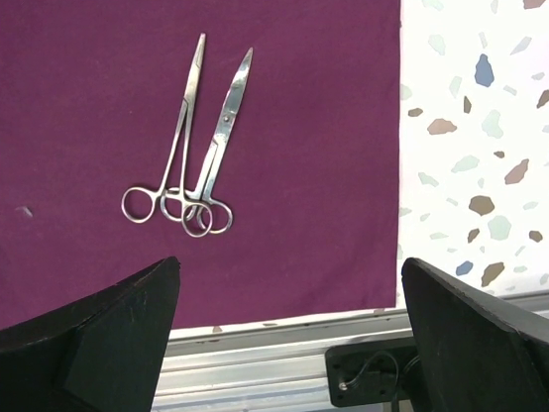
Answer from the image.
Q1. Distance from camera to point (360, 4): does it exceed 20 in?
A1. no

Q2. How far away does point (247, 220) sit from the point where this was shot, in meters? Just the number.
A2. 0.300

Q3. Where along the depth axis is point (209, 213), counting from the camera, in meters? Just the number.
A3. 0.298

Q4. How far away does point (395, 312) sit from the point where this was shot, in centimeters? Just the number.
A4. 33.7

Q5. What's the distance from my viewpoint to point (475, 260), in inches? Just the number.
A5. 12.4

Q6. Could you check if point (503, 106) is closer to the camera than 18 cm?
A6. no

